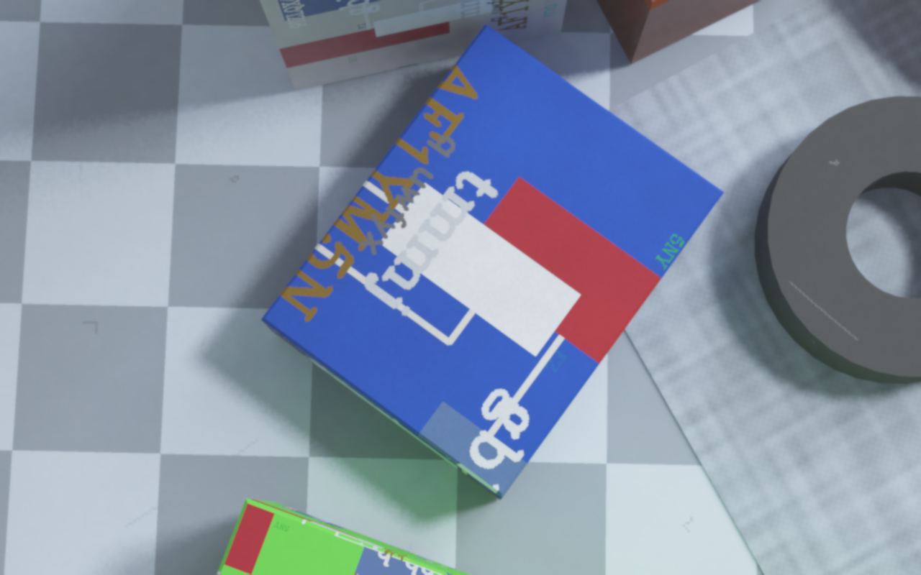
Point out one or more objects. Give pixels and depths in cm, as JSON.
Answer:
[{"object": "box", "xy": [492, 260], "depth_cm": 38.0}]

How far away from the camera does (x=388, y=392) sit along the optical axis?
375mm

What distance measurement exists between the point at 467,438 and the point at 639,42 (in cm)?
11.0

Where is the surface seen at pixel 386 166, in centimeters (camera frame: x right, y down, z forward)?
(-1.8, -2.9, 38.4)

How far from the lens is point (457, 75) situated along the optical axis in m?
0.387

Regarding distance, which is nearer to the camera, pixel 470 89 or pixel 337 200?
pixel 470 89

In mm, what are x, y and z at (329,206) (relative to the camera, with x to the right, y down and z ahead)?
(-34, -21, 413)

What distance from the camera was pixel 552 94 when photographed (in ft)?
1.267

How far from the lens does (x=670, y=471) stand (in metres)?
0.402

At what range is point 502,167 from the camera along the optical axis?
1.258 ft

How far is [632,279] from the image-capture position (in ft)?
1.243

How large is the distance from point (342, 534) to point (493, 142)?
0.104 metres

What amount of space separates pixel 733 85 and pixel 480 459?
12.4 cm

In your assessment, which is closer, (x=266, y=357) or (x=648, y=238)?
(x=648, y=238)

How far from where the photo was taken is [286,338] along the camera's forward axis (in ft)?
1.240

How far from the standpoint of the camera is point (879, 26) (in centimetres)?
41.9

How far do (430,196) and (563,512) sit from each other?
8.8 centimetres
